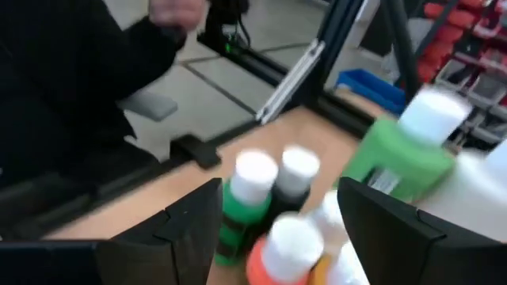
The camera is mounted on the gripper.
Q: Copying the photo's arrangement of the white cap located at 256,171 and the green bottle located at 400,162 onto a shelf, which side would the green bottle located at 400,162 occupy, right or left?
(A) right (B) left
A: A
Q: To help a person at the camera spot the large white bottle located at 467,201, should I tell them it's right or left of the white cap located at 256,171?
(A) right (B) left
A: A
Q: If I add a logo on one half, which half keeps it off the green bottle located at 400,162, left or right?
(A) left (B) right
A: A
